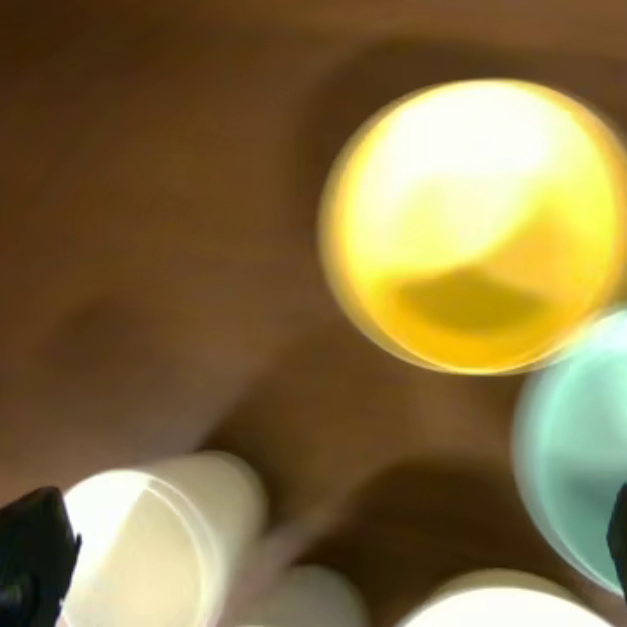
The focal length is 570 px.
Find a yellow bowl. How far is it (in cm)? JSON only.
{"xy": [483, 211], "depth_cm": 27.7}
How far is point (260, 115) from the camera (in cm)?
30.9
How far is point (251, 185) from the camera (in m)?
0.309
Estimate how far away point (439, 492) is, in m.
0.282
